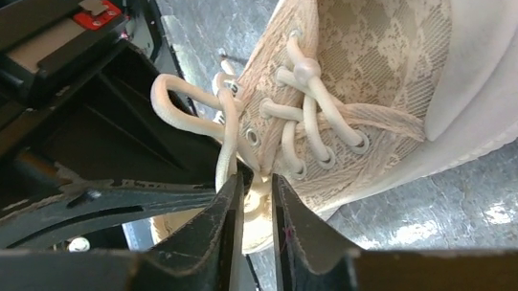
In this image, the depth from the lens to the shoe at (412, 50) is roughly 11.1 cm.
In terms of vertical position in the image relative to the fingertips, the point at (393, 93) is further up.
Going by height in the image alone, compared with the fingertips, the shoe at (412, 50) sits higher.
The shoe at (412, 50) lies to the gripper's right.
